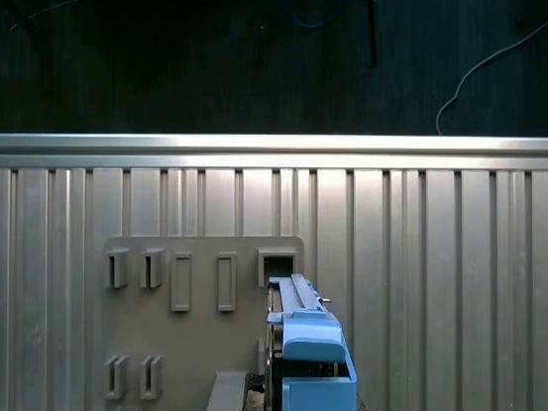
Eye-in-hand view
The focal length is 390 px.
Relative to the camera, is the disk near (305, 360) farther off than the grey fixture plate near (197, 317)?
no
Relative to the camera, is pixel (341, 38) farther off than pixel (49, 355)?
yes
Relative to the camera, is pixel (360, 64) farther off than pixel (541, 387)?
yes
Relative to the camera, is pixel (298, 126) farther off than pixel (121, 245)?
yes
